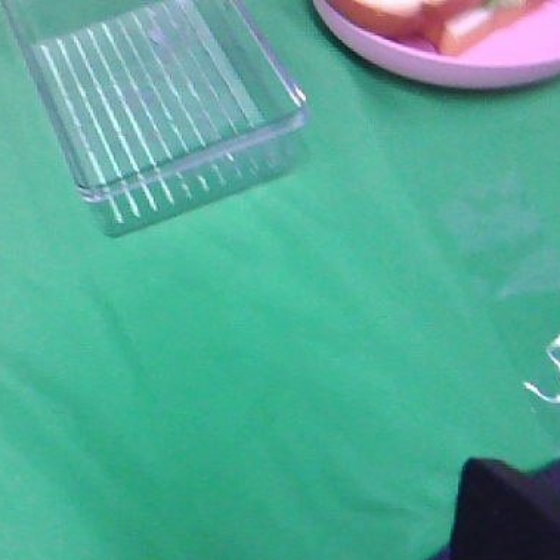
Input: Is the bread slice at (454, 36) positioned less than 70 cm from the arm's fingertips? (yes/no)
Output: yes
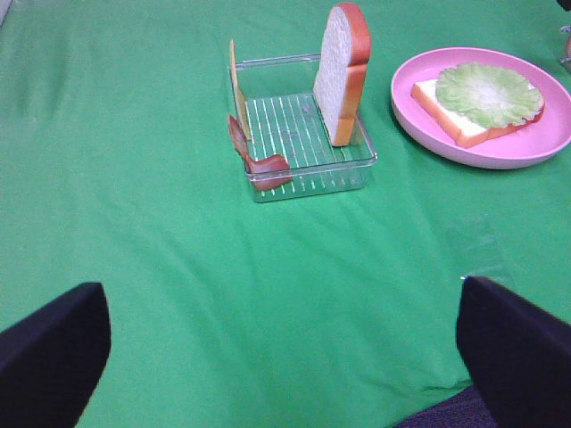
Input: Is the bread slice at (345, 45) positioned less than 20 cm from the arm's fingertips? (yes/no)
Output: no
